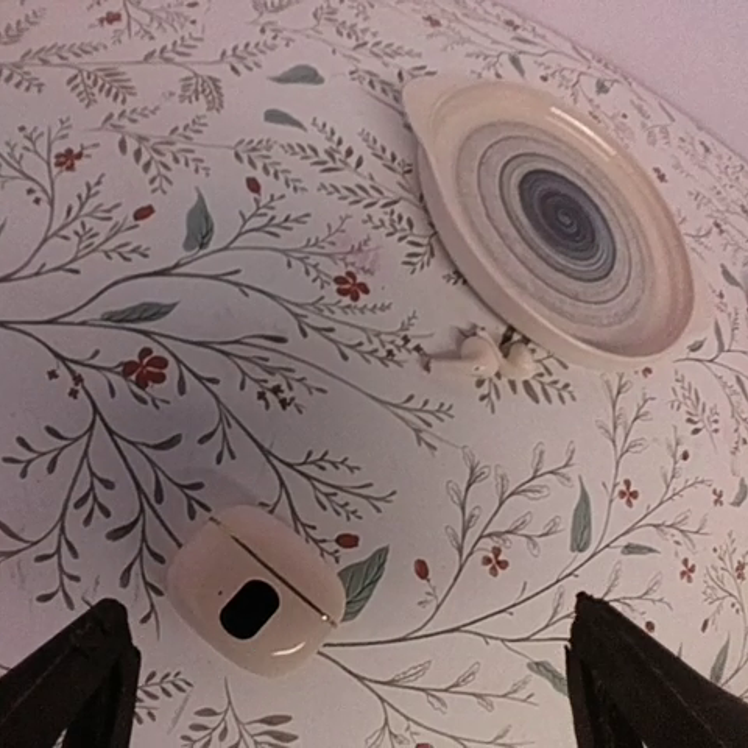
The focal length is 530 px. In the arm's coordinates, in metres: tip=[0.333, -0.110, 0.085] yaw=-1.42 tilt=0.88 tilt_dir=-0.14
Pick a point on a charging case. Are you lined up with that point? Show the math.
Charging case: at (250, 585)
Where the gripper would land if it went straight down: (285, 611)
Error right in the image ≈ -0.011 m
Error up in the image ≈ 0.008 m
Image right, in the arm's axes = (cos(yaw), sin(yaw)) = (cos(-1.42), sin(-1.42)) = (0.150, -0.989)
Image up, in the arm's axes = (-sin(yaw), cos(yaw)) = (0.989, 0.150)
Move = error right × image right + error up × image up = -0.011 × (0.150, -0.989) + 0.008 × (0.989, 0.150) = (0.006, 0.012) m
New position = tip + move = (0.333, -0.110) + (0.006, 0.012) = (0.339, -0.098) m
Distance to move = √(0.006² + 0.012²) = 0.013 m
Lined up (within 0.02 m)? 0.013 < 0.02, so yes
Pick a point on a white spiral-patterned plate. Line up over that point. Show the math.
White spiral-patterned plate: at (553, 225)
Where the gripper would land if it went straight down: (285, 611)
Error right in the image ≈ 0.140 m
Error up in the image ≈ 0.183 m
Image right, in the arm's axes = (cos(yaw), sin(yaw)) = (cos(-1.42), sin(-1.42)) = (0.150, -0.989)
Image up, in the arm's axes = (-sin(yaw), cos(yaw)) = (0.989, 0.150)
Move = error right × image right + error up × image up = 0.140 × (0.150, -0.989) + 0.183 × (0.989, 0.150) = (0.202, -0.111) m
New position = tip + move = (0.333, -0.110) + (0.202, -0.111) = (0.535, -0.221) m
Distance to move = √(0.202² + (-0.111)²) = 0.230 m
Lined up to begin with (within 0.02 m)? 0.230 ≥ 0.02, so no
